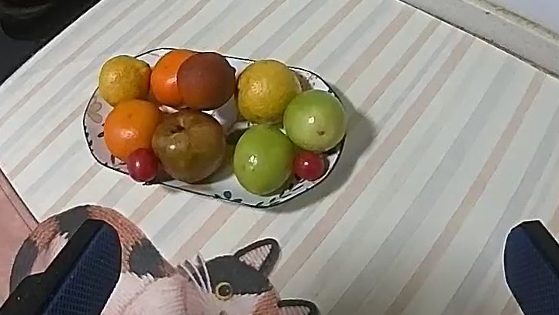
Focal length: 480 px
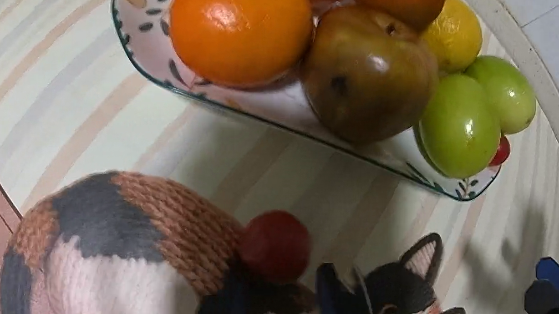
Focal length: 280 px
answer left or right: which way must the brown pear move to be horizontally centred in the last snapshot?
Left
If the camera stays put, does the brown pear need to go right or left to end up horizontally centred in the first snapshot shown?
Right
